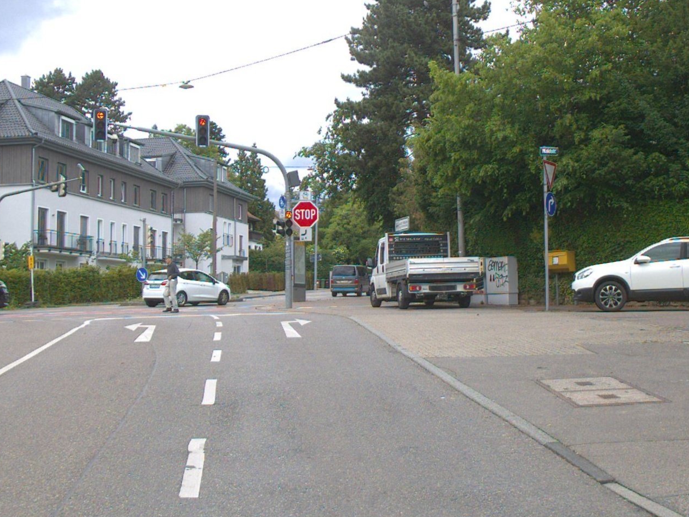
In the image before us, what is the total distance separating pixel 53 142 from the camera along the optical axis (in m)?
55.4

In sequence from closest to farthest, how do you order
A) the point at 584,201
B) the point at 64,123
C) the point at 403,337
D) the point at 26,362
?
the point at 26,362
the point at 403,337
the point at 584,201
the point at 64,123

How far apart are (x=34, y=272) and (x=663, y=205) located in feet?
111

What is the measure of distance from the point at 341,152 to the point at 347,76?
12.7 ft

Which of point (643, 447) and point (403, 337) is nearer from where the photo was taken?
point (643, 447)

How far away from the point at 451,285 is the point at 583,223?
410 cm

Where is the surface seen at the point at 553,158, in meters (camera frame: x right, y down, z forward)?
(5.67, -2.58, 23.89)

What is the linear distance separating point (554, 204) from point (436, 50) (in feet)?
58.1

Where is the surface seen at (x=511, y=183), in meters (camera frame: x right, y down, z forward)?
(4.83, -2.06, 25.49)

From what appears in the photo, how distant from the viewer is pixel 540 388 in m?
9.25

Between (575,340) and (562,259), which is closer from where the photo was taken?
(575,340)

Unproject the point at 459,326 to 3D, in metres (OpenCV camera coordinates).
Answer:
(2.12, 1.18, 16.21)

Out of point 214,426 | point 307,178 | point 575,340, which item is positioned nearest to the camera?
point 214,426

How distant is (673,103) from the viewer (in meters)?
24.1

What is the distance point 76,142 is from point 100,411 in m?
56.0

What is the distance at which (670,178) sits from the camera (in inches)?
897

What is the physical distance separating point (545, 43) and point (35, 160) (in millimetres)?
39315

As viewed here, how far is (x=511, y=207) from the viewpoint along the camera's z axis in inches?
994

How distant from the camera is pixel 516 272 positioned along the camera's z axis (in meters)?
26.9

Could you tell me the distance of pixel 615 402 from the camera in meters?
8.22

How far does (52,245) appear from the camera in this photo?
5623cm

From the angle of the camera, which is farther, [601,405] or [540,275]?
[540,275]

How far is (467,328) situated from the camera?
15.7 m
